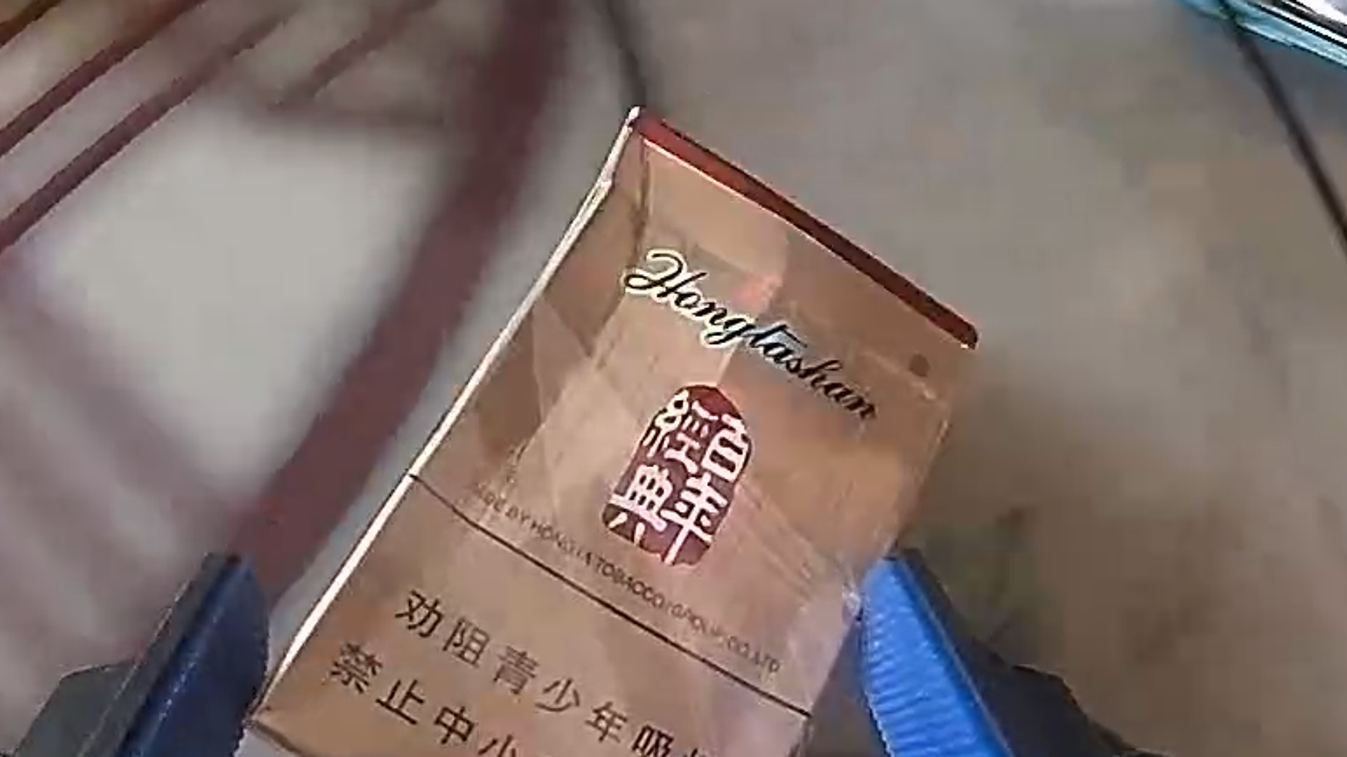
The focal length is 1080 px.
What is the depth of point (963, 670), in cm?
9.1
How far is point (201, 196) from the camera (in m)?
0.157
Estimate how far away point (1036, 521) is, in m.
0.164
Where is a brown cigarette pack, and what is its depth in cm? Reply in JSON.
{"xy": [577, 644], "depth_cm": 11.5}
